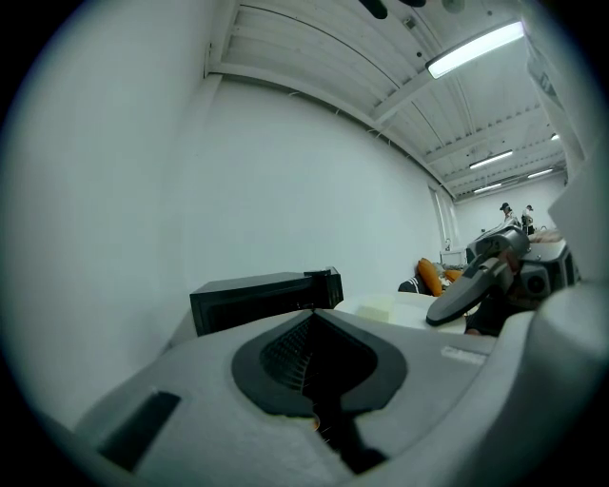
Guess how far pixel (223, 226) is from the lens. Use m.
0.664 m

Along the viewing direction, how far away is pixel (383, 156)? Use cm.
163.4 cm

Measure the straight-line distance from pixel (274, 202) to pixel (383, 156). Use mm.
1733 mm

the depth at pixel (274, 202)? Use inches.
32.5 in

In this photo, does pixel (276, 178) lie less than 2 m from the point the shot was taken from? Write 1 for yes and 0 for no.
1

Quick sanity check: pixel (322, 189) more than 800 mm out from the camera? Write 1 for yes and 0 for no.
1

